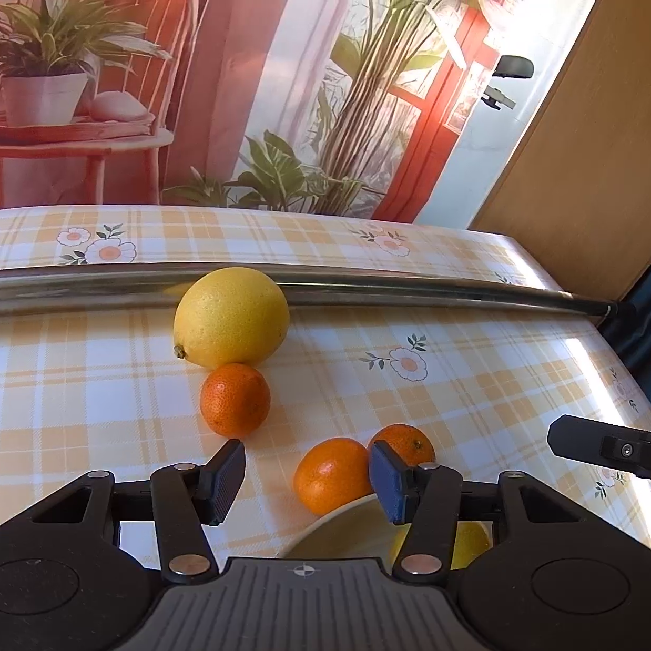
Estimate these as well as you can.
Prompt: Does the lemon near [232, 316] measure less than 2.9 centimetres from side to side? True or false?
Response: false

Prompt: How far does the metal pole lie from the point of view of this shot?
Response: I'd estimate 20.7 centimetres.

